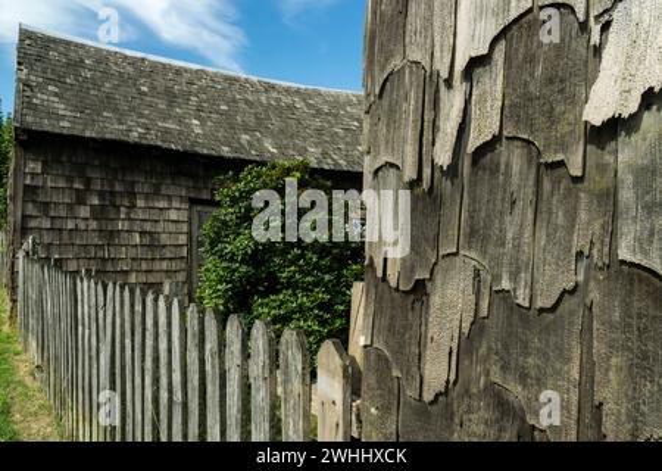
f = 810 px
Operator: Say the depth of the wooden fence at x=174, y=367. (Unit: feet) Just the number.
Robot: 15.8
